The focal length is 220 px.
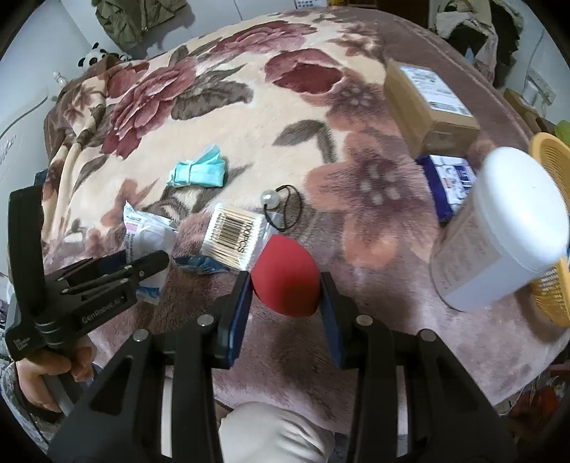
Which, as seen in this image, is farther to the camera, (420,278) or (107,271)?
(420,278)

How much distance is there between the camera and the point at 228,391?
0.193 m

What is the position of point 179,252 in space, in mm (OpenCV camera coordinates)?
(-147, 36, 288)

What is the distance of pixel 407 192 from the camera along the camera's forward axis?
23.0 centimetres

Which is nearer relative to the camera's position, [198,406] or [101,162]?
[198,406]

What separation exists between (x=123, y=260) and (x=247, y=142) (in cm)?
24.6

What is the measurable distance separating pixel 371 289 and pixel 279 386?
0.457 ft

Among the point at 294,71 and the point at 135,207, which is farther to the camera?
the point at 294,71

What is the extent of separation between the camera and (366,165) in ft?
0.834

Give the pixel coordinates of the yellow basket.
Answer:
(549, 299)

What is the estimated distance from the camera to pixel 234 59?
0.500 meters

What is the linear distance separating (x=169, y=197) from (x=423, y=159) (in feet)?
1.248

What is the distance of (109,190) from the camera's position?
409mm

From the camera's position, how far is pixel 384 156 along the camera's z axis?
255 millimetres

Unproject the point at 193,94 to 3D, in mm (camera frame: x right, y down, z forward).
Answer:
(-236, -356, 474)

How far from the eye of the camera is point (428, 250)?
203 mm

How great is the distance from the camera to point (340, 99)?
321 mm

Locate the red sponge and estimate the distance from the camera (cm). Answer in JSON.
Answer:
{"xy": [285, 278], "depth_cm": 10.9}

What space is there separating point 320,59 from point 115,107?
0.876 meters
